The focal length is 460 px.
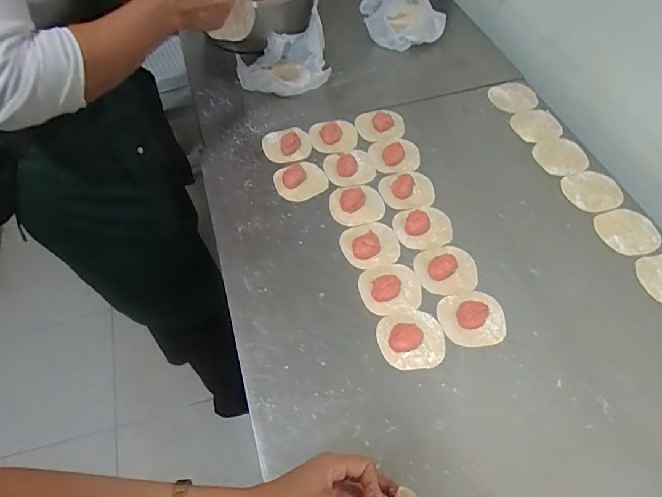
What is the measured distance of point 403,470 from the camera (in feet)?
1.562

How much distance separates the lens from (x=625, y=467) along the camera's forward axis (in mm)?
486

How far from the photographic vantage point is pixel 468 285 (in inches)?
24.12

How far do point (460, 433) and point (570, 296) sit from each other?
237mm

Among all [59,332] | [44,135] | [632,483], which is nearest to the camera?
[632,483]

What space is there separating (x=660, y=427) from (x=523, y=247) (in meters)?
0.258

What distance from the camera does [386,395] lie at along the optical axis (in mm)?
526

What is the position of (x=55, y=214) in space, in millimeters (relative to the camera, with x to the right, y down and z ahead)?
(-402, -50, 664)

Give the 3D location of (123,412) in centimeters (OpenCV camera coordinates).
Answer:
(-60.2, 47.5, 130.5)

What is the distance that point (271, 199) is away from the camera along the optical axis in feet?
2.312

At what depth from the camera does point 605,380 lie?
1.740 ft

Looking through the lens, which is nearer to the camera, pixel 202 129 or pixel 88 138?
pixel 88 138

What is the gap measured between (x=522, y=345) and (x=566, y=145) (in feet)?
1.207

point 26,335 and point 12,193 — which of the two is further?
point 26,335

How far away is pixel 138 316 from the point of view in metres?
0.843

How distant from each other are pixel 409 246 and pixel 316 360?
0.211 meters

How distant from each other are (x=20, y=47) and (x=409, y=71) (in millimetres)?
730

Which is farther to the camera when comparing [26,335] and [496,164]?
[26,335]

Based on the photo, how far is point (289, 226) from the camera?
2.235 feet

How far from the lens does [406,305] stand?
0.598 metres

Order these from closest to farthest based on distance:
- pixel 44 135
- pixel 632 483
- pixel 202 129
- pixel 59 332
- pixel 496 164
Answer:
pixel 632 483, pixel 44 135, pixel 496 164, pixel 202 129, pixel 59 332

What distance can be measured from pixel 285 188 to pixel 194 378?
2.779 ft

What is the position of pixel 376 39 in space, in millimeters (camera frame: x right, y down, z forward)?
(89, -407, 927)
